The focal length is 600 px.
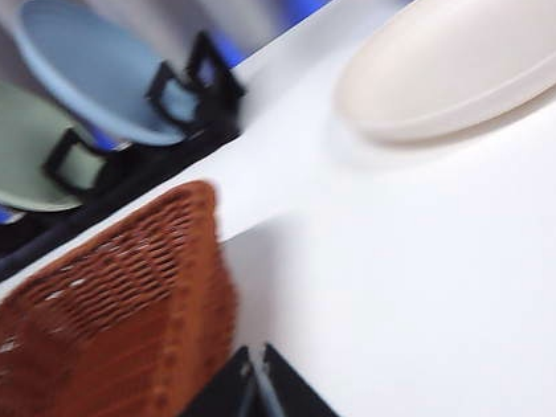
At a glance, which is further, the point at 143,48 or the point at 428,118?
the point at 143,48

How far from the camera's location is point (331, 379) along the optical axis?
271mm

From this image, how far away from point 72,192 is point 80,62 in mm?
132

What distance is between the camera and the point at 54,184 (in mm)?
646

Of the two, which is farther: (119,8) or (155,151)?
(119,8)

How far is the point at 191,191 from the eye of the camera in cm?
35.5

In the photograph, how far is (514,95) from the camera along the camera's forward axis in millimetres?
324

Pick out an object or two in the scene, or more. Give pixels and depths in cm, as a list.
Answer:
- cream plate (491, 29): 42.7 cm

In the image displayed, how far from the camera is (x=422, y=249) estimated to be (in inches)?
11.92

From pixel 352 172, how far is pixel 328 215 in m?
0.040

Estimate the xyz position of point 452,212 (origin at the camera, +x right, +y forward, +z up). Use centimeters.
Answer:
(8.9, 31.1, -0.2)

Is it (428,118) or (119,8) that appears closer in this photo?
(428,118)

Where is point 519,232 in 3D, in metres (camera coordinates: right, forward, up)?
(0.109, 0.274, -0.011)

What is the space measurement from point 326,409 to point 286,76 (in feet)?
1.856

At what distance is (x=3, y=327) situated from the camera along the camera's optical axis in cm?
38.1

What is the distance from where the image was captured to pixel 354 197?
37.8 centimetres

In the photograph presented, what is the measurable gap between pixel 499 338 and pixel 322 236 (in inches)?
5.77

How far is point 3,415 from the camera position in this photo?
1.133 feet
